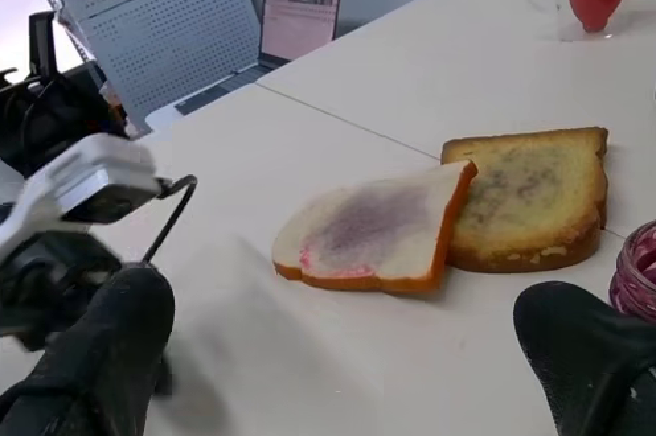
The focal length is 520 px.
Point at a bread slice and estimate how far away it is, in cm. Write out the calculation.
Pixel: (373, 235)
Edge pixels: (275, 265), (453, 224)
Size in pixels = √((453 - 275)² + (265 - 224)²) = 183 px
Real size ≈ 12.7 cm
Distance = focal length · real size / size in pixels = 520 · 12.7 / 183 = 36.1 cm
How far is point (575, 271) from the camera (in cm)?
29.1
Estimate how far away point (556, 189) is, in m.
0.322
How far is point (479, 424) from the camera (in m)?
0.239
